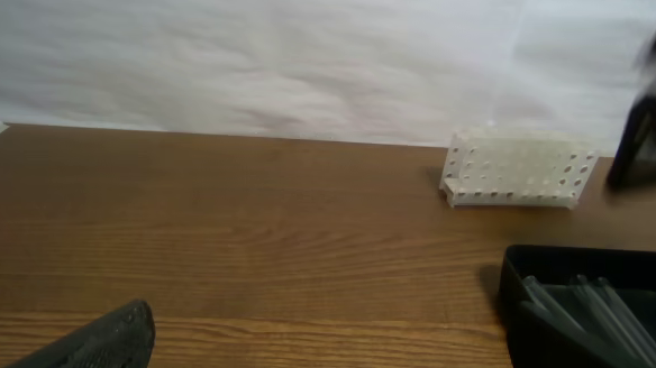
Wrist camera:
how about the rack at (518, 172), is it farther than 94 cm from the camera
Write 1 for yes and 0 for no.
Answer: 0
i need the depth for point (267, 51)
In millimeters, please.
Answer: 563 mm
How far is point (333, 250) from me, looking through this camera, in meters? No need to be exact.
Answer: 0.38 m
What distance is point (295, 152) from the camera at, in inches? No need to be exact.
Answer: 23 in
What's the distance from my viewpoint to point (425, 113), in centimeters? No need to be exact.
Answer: 61 cm
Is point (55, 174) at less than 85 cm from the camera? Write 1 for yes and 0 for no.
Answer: 1
